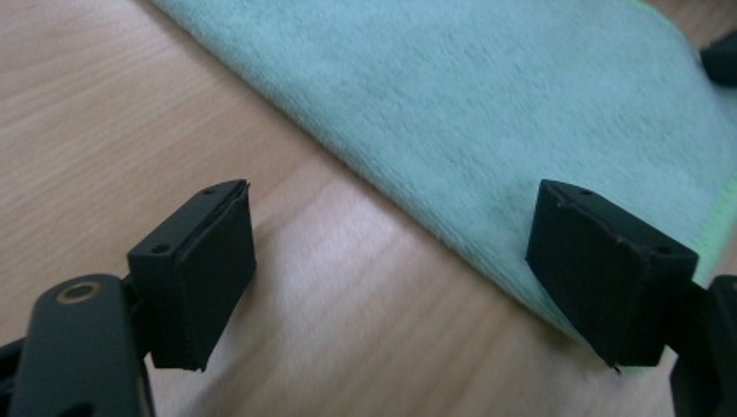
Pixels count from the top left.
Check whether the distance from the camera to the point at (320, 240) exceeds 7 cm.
yes
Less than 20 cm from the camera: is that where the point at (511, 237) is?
yes
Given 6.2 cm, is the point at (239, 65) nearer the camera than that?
no
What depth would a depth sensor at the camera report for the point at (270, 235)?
Approximately 10.8 cm.
